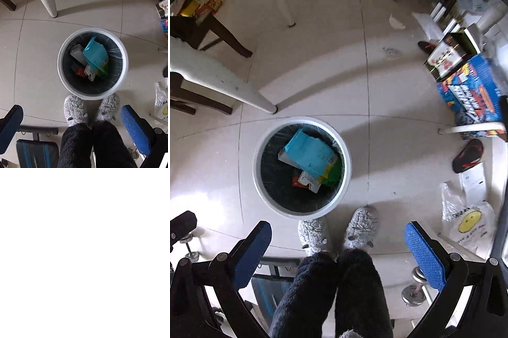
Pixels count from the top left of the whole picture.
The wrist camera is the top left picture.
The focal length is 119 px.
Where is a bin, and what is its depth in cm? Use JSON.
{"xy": [92, 63], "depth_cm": 47.5}
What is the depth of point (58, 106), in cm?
69.3
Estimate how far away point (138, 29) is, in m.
0.646
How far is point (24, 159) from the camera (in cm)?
60.0
